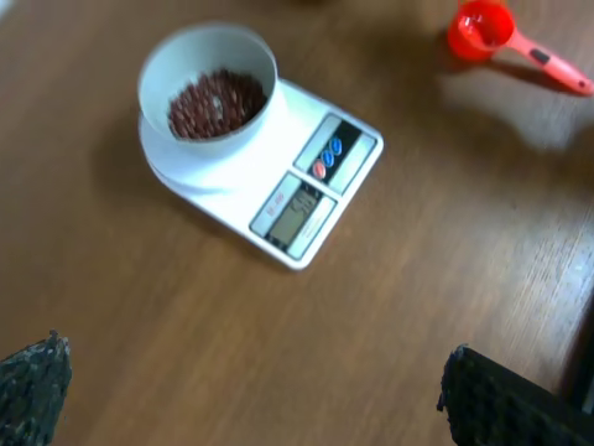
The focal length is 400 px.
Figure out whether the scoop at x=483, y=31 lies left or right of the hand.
right
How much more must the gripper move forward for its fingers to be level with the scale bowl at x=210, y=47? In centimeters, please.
33.6
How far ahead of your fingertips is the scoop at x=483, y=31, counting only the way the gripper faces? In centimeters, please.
37.9
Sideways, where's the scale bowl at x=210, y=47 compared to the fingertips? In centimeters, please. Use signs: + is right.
-4.9
